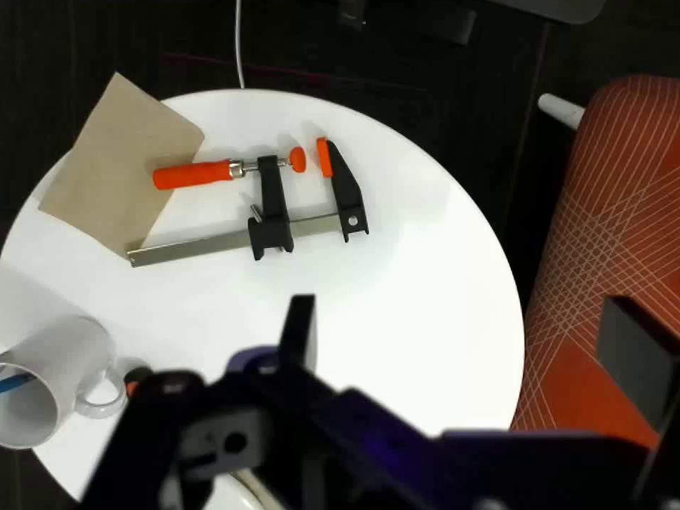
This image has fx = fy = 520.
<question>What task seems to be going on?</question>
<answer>Handling objects on a table</answer>
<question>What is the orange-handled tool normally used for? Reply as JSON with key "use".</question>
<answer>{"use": "holding workpieces firmly together"}</answer>
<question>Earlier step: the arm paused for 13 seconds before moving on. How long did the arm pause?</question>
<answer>13 seconds</answer>
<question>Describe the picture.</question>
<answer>A round white table holds a bar clamp, a brown sheet and a tipped-over white mug, with a dark gripper in the foreground and an orange patterned seat at the right.</answer>
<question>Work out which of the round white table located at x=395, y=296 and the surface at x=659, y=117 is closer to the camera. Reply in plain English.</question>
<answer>The round white table located at x=395, y=296 is nearer.</answer>
